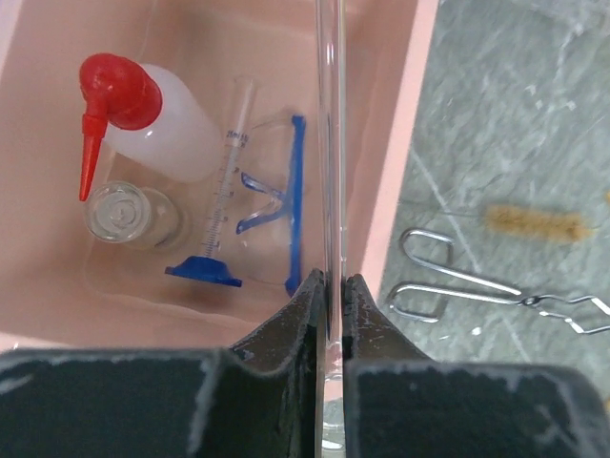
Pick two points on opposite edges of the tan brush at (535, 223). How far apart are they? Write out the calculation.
Actual size: about 10.0 cm
Endpoints: (486, 217), (591, 230)
Size in pixels = sqrt((591 - 486)^2 + (230 - 217)^2) = 106 px
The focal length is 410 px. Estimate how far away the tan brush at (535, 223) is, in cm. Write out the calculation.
Distance from the camera = focal length * actual size / size in pixels = 410 * 10.0 / 106 = 38.7 cm
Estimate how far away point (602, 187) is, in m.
0.378
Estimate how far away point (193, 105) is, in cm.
26.8
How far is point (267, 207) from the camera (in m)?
0.334
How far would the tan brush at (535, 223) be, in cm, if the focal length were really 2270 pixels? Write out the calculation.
Distance from the camera = focal length * actual size / size in pixels = 2270 * 10.0 / 106 = 214.2 cm
